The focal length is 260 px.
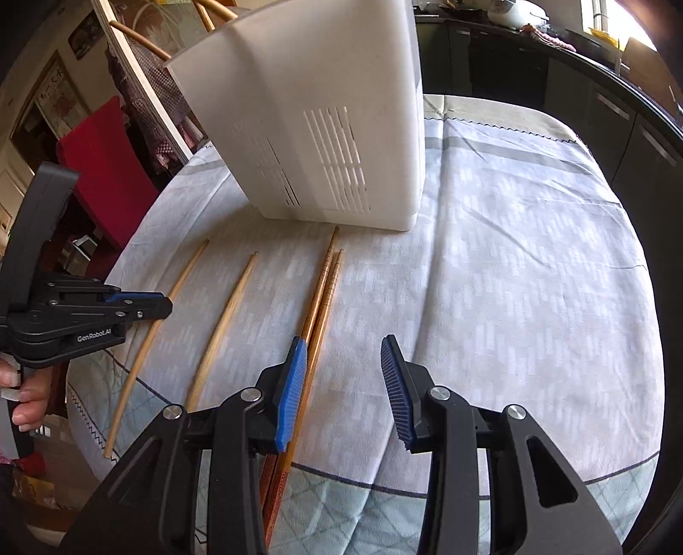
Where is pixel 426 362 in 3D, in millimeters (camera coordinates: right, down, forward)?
(46, 43, 130)

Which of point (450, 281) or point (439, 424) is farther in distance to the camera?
point (450, 281)

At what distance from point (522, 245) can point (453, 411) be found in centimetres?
14.0

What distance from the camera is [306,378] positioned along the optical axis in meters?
0.138

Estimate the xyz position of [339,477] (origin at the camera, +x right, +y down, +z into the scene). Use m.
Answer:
(0.000, 0.101, 0.108)

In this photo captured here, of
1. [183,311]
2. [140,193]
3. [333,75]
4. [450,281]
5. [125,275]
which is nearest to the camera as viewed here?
[333,75]

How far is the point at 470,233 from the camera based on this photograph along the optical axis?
16.4 cm

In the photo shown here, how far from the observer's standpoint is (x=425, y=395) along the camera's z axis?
77 millimetres

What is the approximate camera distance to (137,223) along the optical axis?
2.792 feet

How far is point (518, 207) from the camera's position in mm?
165

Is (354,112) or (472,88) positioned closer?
(354,112)

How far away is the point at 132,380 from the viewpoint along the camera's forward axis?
0.165 m

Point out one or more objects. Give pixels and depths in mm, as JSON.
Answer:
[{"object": "holder", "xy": [325, 124], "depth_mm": 116}]

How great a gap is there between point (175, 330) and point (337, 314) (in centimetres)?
13.5

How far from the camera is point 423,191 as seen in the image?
19.2 cm

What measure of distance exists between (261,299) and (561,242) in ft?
0.737

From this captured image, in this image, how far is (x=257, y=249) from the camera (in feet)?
0.660

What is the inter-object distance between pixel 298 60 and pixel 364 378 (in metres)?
0.160
